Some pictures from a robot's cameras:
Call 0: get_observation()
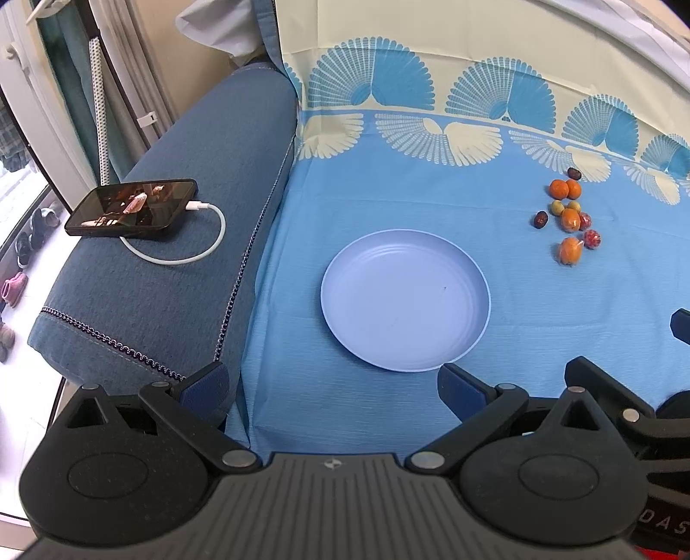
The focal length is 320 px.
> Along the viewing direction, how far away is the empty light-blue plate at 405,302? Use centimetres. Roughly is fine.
~38 cm
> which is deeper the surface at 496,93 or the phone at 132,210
the surface at 496,93
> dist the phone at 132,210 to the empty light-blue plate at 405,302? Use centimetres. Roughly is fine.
~33 cm
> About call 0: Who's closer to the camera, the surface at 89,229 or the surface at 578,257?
the surface at 89,229
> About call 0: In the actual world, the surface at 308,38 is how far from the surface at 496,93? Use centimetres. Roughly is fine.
~42 cm
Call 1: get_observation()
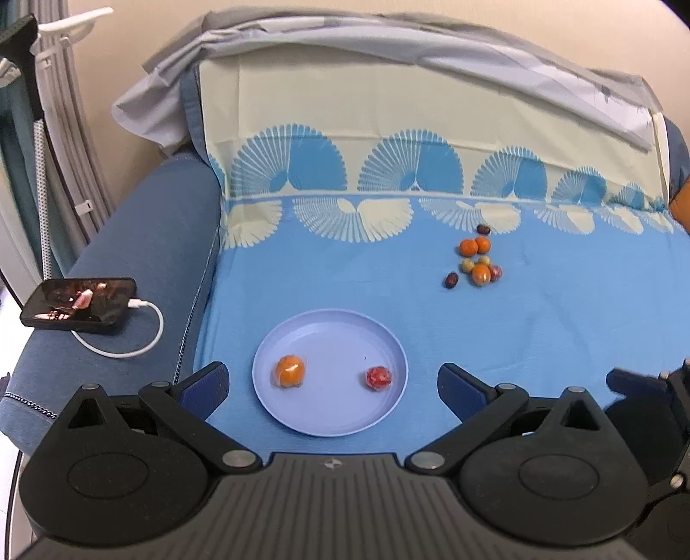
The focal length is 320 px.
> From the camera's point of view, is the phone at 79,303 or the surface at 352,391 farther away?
the surface at 352,391
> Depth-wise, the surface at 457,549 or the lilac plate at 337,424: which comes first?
the surface at 457,549
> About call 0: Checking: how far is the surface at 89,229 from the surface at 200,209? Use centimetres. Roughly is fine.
~13 cm
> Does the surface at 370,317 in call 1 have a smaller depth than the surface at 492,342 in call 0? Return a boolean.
false
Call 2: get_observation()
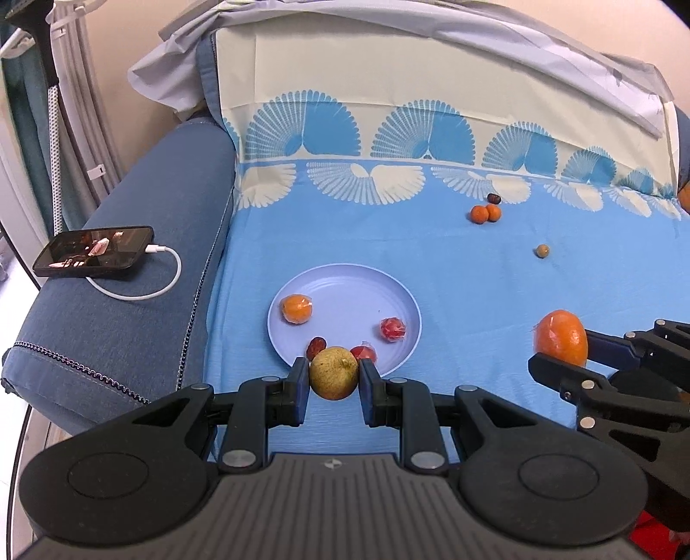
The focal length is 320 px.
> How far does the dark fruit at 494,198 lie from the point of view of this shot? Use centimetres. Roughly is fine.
~64 cm
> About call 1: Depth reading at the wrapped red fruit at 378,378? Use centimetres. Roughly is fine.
~39 cm
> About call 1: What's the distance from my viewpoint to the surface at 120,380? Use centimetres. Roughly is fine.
~26 cm
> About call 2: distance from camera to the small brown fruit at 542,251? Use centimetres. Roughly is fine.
~52 cm
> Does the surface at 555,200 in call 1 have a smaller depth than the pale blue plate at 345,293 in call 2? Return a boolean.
false
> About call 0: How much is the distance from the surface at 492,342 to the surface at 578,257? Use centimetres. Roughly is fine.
~21 cm
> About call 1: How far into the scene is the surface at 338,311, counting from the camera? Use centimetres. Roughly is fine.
~48 cm
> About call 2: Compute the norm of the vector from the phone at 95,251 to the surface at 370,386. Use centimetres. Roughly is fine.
~34 cm
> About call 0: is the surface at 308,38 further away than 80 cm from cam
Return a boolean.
false
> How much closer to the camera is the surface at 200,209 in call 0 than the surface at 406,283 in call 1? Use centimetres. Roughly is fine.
25 cm
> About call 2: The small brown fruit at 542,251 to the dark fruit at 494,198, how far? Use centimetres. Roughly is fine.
~18 cm
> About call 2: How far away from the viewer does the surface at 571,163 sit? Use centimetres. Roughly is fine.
~74 cm
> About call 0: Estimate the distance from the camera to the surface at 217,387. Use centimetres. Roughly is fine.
~12 cm
